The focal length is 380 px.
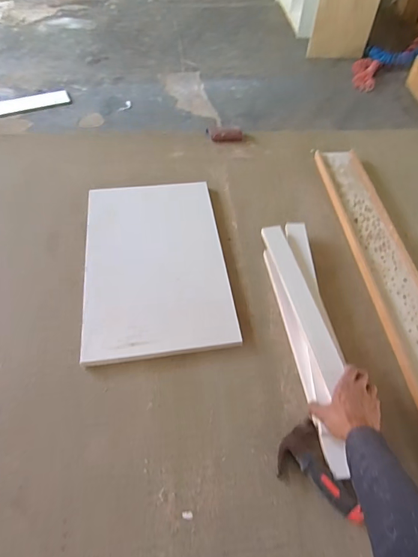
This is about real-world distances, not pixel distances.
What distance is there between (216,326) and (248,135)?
26.99 inches

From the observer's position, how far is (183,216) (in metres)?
0.955

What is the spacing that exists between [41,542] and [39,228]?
64.0cm

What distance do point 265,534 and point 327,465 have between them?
0.458 ft

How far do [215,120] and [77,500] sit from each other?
234.3 centimetres

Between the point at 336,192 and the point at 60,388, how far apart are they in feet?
2.609

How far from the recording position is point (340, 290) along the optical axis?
0.844 metres

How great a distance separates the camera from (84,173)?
1038 mm

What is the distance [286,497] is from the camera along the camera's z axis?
608 mm

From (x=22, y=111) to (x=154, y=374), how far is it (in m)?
2.270

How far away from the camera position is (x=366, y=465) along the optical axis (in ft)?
1.652

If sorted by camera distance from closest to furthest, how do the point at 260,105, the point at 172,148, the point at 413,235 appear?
the point at 413,235 < the point at 172,148 < the point at 260,105

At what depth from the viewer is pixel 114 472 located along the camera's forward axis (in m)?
0.626

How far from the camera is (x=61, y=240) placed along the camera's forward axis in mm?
907

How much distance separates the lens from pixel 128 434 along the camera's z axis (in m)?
0.660

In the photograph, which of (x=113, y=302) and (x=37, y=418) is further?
(x=113, y=302)

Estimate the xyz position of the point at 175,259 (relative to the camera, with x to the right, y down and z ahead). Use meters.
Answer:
(-0.075, -0.044, 0.874)

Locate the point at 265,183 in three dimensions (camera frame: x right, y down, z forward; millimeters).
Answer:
(155, -263, 1052)

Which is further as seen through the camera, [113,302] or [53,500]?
[113,302]

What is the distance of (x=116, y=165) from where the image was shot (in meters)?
1.061

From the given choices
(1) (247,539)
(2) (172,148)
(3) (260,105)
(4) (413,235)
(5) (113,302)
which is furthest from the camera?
(3) (260,105)

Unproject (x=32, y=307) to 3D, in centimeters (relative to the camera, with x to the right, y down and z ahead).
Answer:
(-36.3, 5.8, 80.1)

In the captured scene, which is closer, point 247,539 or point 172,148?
point 247,539
